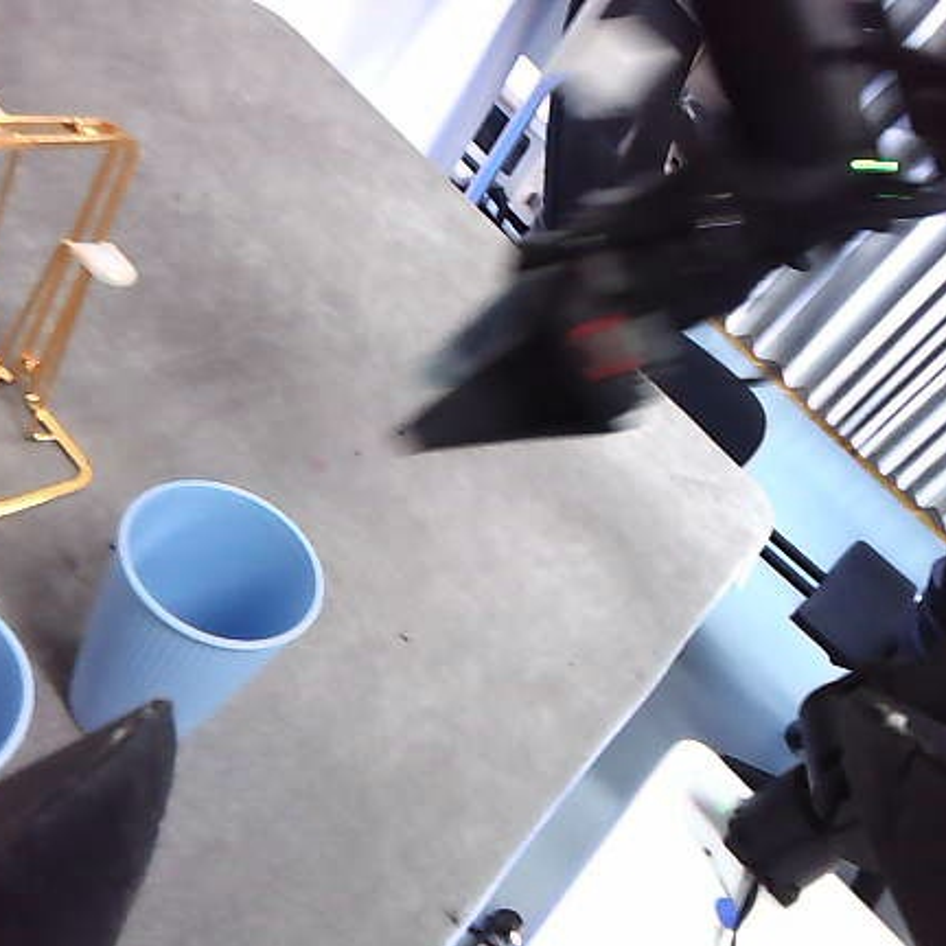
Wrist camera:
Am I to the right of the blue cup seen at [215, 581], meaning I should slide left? Yes.
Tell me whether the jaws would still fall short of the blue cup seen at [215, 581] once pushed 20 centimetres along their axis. Yes.
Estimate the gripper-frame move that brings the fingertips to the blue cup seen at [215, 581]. Left by 13.1 centimetres, down by 10.6 centimetres, forward by 29.0 centimetres.
